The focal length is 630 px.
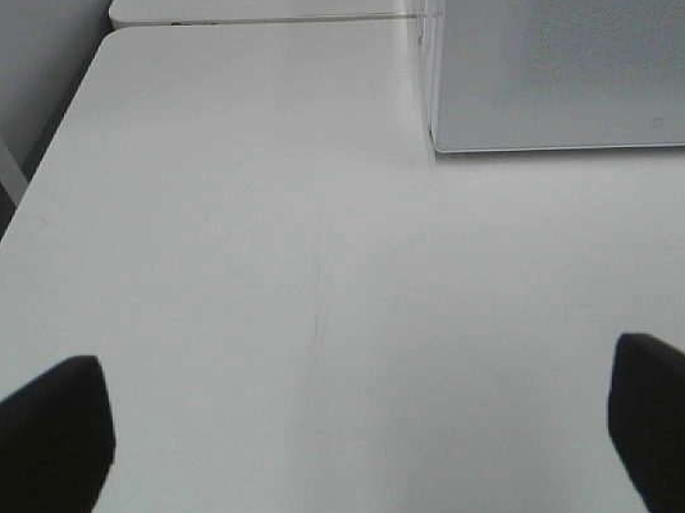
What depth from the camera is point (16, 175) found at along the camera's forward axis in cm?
62.6

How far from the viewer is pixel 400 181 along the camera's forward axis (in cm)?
52.2

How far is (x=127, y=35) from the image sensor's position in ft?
2.304

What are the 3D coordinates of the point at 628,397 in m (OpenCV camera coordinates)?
(0.051, 0.025, 0.114)

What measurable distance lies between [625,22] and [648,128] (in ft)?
0.344

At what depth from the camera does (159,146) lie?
1.883 ft

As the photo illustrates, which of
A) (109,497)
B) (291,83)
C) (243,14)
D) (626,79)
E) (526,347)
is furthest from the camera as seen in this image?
(243,14)

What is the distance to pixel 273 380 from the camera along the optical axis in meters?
0.411

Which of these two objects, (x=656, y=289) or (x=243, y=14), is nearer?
(x=656, y=289)

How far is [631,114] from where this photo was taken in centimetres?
48.9

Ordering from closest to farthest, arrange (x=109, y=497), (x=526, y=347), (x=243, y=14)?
(x=109, y=497), (x=526, y=347), (x=243, y=14)

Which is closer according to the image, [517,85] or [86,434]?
[86,434]

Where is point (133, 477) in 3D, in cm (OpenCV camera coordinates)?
(-12.0, 12.8, 37.7)

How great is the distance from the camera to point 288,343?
0.428m

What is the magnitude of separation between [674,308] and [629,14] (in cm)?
20.2

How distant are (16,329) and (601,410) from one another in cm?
39.1

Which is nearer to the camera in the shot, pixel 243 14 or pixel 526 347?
pixel 526 347

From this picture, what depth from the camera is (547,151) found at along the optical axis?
52.9cm

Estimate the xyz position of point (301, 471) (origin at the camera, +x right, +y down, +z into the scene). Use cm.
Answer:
(-2.3, 12.4, 37.1)

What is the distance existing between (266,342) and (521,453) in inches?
6.91

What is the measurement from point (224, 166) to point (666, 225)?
1.175ft

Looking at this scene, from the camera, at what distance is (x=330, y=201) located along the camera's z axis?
0.512 m

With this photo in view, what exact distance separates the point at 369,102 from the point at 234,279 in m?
0.231
